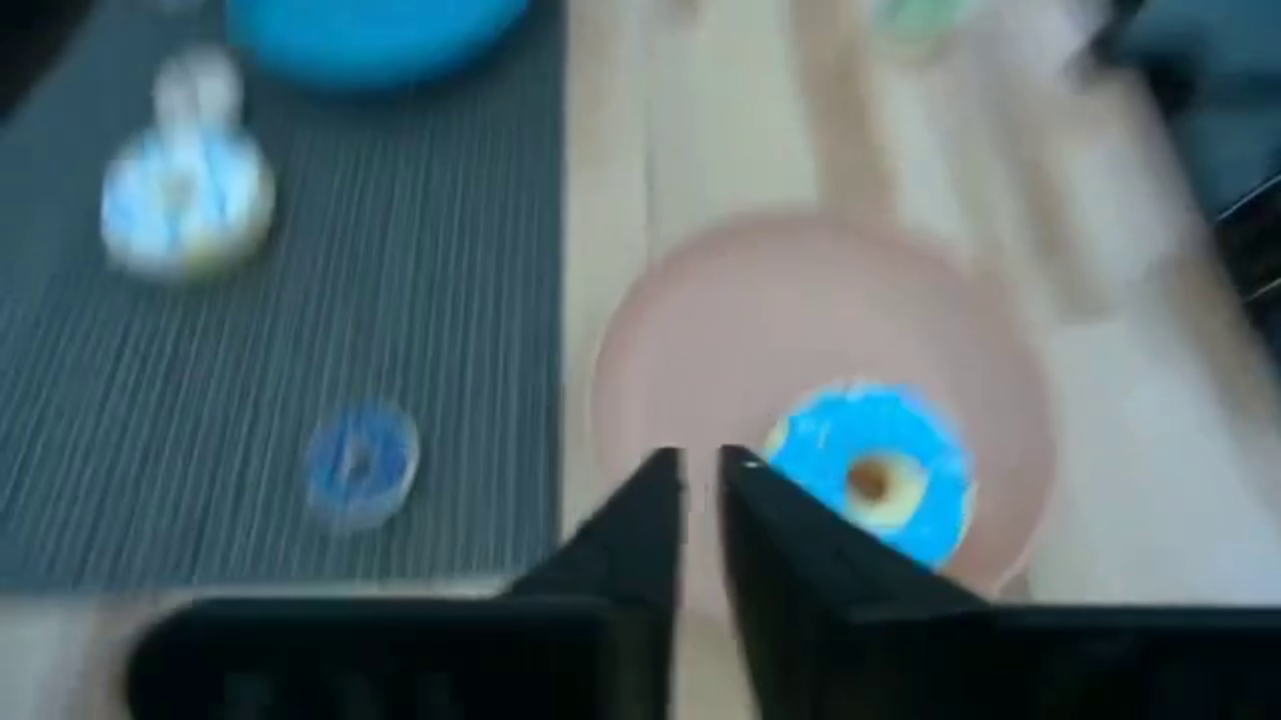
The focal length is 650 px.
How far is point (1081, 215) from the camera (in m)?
0.338
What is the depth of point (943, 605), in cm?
5.7
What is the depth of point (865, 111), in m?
0.377
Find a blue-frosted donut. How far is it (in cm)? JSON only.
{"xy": [861, 431], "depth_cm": 25.8}
